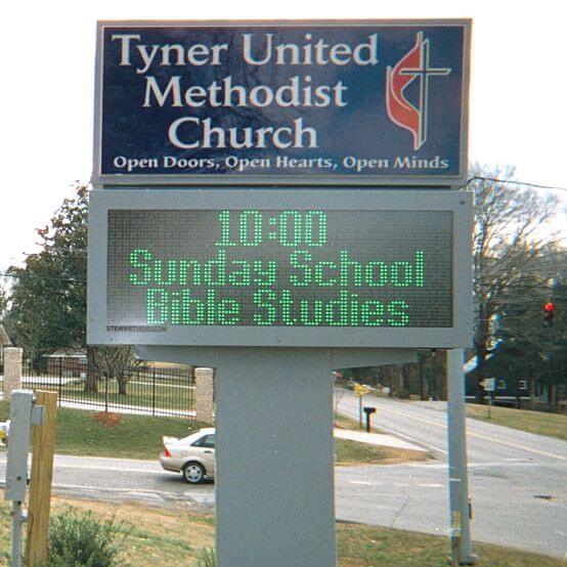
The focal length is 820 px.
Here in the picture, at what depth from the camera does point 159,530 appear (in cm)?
1161

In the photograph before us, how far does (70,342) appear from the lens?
32149 mm

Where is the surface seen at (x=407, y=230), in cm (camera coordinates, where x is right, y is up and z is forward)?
(76, 32, 501)

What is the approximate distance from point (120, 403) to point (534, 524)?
1813 cm

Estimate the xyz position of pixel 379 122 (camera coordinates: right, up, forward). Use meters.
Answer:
(0.61, 1.03, 5.22)

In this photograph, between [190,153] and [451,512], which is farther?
[451,512]

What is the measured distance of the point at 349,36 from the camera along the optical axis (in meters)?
5.24

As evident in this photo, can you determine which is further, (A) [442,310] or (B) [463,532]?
(B) [463,532]

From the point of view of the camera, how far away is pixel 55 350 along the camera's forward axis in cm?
3309

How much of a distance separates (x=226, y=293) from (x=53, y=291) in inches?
1094

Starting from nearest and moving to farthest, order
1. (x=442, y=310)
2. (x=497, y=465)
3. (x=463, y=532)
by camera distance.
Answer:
(x=442, y=310) → (x=463, y=532) → (x=497, y=465)

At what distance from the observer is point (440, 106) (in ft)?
17.0

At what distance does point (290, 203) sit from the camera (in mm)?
5036

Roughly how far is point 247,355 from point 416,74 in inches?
82.6

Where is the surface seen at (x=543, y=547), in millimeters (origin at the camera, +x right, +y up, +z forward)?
(3973, -4020, 12407)

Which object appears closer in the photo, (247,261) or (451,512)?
(247,261)

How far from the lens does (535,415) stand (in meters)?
35.2

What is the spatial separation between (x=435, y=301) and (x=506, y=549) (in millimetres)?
8775

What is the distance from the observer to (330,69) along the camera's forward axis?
5213mm

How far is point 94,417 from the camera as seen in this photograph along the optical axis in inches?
1043

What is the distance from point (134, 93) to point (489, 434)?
91.3 ft

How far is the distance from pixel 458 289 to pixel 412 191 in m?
0.66

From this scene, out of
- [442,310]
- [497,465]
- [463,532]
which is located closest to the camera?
[442,310]
